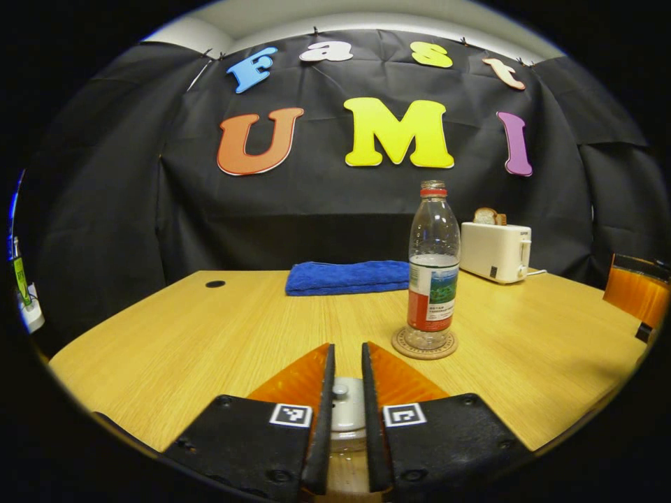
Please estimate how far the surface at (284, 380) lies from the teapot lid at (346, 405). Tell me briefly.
Looks like 3cm.
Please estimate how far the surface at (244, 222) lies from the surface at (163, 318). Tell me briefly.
Looks like 40cm.
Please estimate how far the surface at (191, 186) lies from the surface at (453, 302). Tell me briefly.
Looks like 79cm.
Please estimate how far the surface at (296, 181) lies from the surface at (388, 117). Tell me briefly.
Looks like 37cm.
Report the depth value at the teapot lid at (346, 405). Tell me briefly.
Maybe 8cm.
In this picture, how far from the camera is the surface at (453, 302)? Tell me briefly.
Close to 21cm.
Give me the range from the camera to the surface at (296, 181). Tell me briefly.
Close to 60cm.
